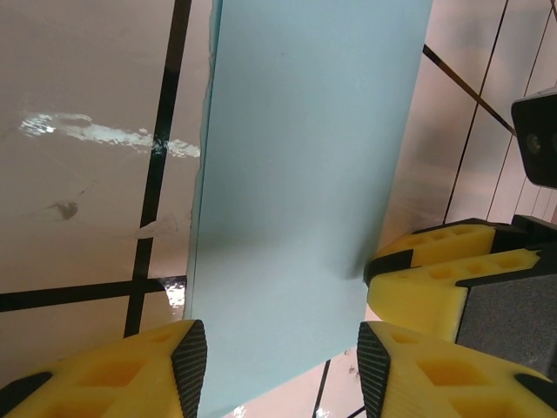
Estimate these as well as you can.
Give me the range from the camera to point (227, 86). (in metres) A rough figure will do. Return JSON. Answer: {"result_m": 0.09}
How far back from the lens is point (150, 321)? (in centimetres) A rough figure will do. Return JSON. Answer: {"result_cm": 9}
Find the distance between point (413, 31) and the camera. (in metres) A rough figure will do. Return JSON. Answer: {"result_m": 0.14}
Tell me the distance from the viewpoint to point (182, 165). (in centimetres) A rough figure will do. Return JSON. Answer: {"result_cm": 9}
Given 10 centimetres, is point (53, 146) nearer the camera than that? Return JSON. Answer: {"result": true}
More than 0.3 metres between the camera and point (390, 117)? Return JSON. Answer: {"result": false}
